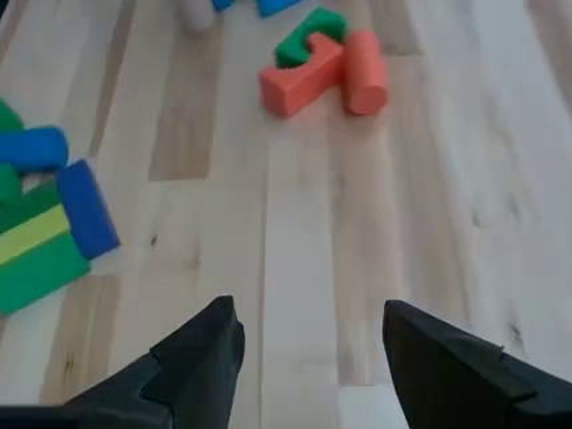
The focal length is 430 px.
### Suppose the image were accidentally flipped horizontally. Would the orange bar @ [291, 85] then show up to the left or right of the small blue block @ [94, 228]?
left

### In image pixel coordinates, with x growing rightward, does the orange bar have a larger x value than the small blue block @ [94, 228]?
yes

